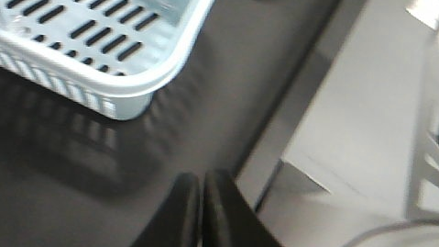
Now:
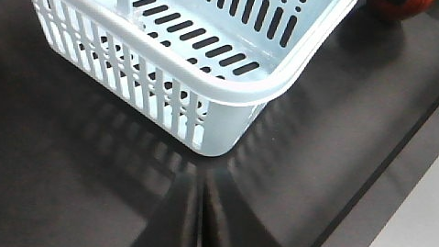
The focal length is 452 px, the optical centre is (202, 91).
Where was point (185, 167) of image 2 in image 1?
[105, 133]
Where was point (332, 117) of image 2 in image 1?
[232, 55]
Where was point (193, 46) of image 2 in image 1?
[89, 7]
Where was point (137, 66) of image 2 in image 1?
hidden
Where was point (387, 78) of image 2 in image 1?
[278, 6]
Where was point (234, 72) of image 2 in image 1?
[135, 28]
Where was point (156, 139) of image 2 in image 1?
[70, 111]
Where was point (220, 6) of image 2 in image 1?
out of view
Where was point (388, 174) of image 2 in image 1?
[281, 108]
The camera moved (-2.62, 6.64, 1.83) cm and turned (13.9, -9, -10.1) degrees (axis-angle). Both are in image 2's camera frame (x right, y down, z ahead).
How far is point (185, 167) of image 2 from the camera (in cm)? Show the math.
Same point in image 1: (105, 133)
Lens distortion: small
Corrected for the turn = (105, 133) rotated by (-13.9, 9, 10.1) degrees = (159, 233)
Disparity in y = 233 − 167 = 66 px
Pixels from centre = 233 − 91 = 142 px
Depth = (focal length × move down − pixels from centre × move ahead) ÷ disparity = (452 × 6.64 − 142 × 1.83) ÷ 66 = (3001.28 − 259.86) ÷ 66 = 2741.42 ÷ 66 = 41.5 cm
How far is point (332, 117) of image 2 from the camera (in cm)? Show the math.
Same point in image 1: (232, 55)
Lens distortion: small
Corrected for the turn = (232, 55) rotated by (-13.9, 9, 10.1) degrees = (302, 178)
Disparity in y = 178 − 117 = 61 px
Pixels from centre = 178 − 91 = 87 px
Depth = (focal length × move down − pixels from centre × move ahead) ÷ disparity = (452 × 6.64 − 87 × 1.83) ÷ 61 = (3001.28 − 159.21) ÷ 61 = 2842.07 ÷ 61 = 46.6 cm
